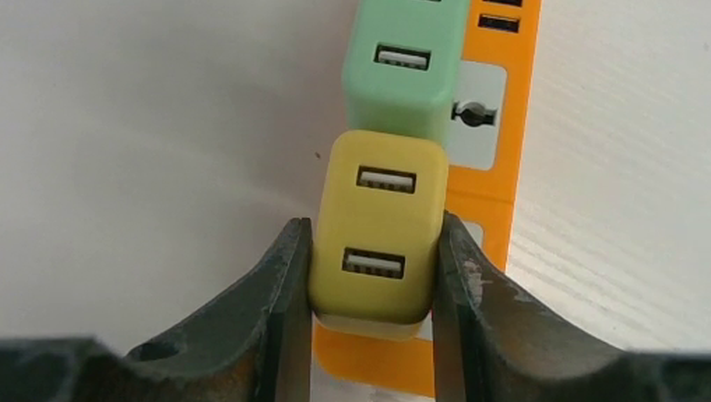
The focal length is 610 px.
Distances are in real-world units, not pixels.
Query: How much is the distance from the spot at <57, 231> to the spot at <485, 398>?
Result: 16.9 cm
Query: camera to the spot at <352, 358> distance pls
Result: 15.7 cm
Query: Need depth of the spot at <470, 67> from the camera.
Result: 17.9 cm
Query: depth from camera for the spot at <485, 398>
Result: 6.3 cm
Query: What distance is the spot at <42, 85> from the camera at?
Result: 20.2 cm
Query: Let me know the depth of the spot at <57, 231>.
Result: 19.4 cm
